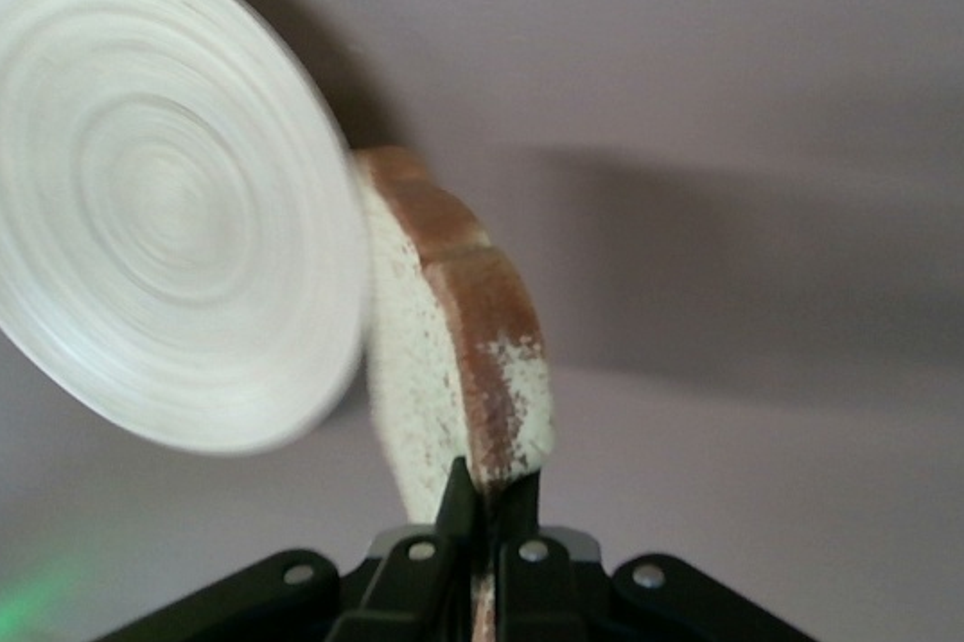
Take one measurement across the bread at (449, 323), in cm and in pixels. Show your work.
True size: about 7.3 cm
Edges: (429, 177), (472, 479)
Apparent size = sqrt((472 - 429)^2 + (479 - 177)^2) = 305 px
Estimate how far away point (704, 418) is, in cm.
36.2
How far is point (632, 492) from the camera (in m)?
0.392
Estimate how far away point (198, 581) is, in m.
0.545
